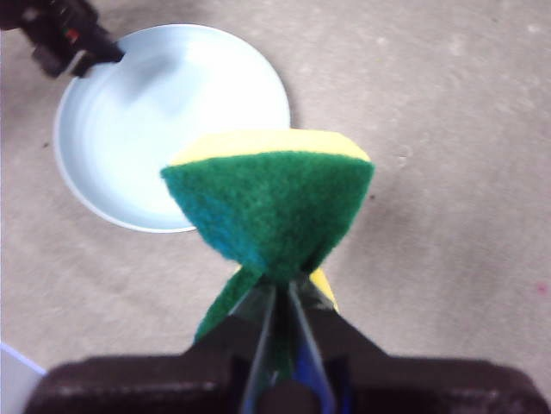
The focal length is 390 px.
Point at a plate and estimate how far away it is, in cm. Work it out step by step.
Location: (172, 122)
Opposite edges: (85, 206), (240, 38)
Size in pixels = √((240 - 85)² + (206 - 38)²) = 229 px
Physical size ≈ 20.3 cm
Distance from the camera = focal length · physical size / size in pixels = 390 · 20.3 / 229 = 34.6 cm
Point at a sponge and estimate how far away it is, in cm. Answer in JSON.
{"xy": [271, 208], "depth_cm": 11.9}
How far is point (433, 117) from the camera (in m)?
0.375
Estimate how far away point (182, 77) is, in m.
0.376
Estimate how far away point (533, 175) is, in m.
0.360
